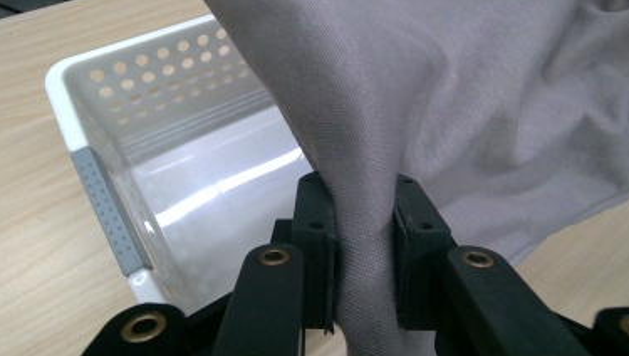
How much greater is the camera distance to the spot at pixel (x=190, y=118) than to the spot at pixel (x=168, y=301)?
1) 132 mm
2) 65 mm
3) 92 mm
1)
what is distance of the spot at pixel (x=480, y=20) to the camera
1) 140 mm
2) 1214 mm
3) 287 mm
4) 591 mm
1)
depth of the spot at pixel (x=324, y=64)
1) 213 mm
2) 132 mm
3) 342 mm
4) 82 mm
4)
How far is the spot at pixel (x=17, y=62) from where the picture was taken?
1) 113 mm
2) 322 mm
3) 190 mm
2)
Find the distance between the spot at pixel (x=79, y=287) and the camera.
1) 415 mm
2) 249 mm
2)
